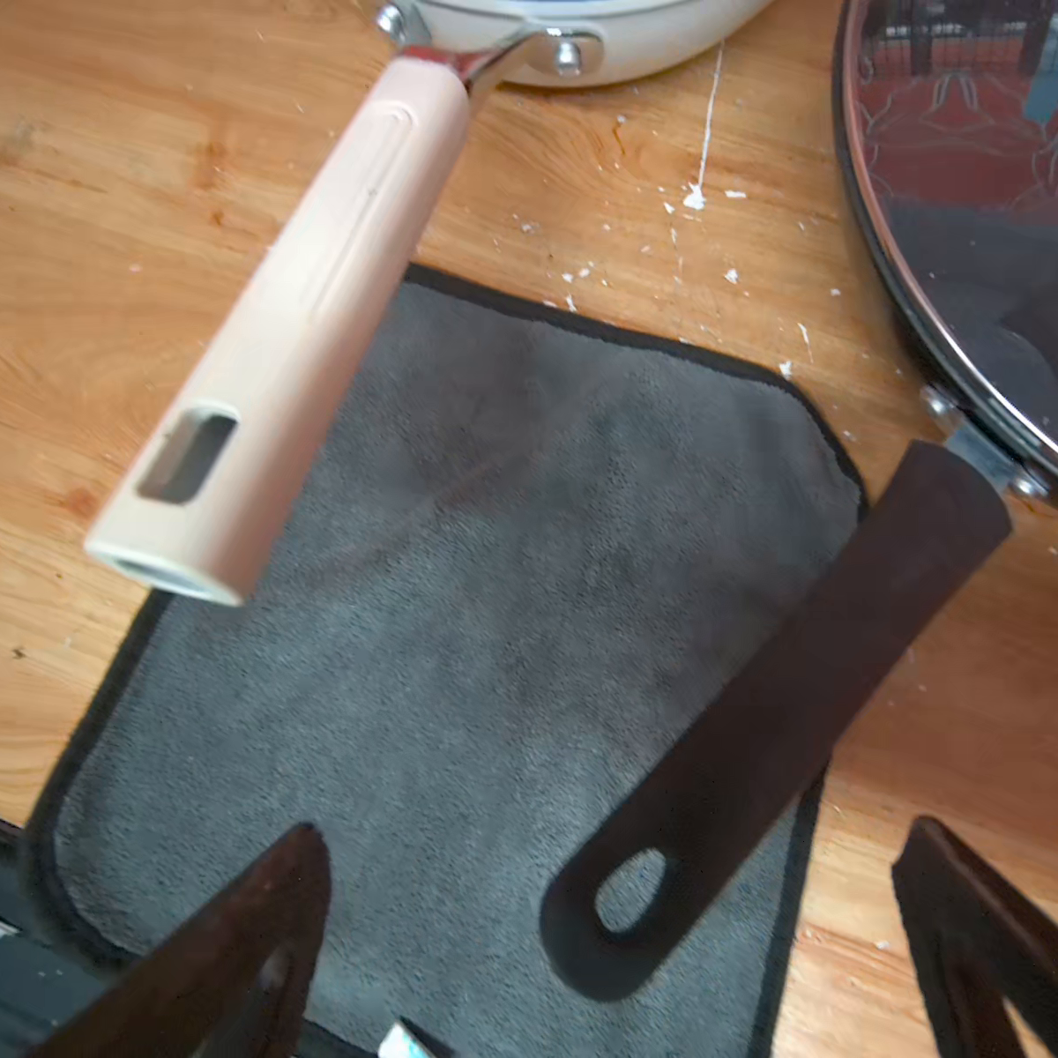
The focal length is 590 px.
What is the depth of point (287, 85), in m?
0.317
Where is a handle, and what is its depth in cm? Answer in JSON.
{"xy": [187, 526], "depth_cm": 12.9}
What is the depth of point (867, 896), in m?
0.230
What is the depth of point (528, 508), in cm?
26.3
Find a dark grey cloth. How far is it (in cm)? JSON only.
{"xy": [575, 509], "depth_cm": 26.3}
